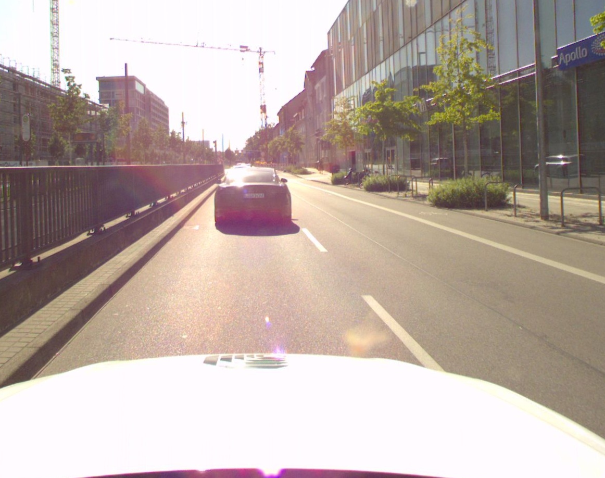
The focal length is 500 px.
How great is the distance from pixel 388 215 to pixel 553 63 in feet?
30.3

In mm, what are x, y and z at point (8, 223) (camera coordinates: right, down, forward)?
(-2760, -129, 4428)

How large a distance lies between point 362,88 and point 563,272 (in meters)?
41.3

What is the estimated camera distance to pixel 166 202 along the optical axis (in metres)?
13.5

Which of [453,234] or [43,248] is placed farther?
[453,234]

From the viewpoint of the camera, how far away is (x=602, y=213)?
14.0m

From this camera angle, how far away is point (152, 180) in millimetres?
11736

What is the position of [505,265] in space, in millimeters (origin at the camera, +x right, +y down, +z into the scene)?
(2897, 332, 7993)

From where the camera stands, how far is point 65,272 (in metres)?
5.49

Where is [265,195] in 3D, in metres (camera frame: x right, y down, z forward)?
(-0.91, -1.01, 11.70)

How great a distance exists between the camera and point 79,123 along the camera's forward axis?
2531 cm

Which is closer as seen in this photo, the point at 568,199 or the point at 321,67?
the point at 568,199

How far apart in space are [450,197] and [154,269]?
1220cm

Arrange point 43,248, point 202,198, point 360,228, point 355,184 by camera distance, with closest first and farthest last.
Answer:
1. point 43,248
2. point 360,228
3. point 202,198
4. point 355,184

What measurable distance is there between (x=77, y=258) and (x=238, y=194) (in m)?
6.10

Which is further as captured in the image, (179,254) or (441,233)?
(441,233)

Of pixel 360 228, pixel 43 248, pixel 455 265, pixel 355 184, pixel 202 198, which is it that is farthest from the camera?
pixel 355 184

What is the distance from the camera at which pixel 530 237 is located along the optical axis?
1073cm

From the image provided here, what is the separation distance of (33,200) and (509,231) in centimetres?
979

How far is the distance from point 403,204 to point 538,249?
946 centimetres

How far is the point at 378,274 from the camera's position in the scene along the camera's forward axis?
730 centimetres

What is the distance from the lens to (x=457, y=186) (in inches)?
672

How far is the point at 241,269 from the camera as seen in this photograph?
743 centimetres
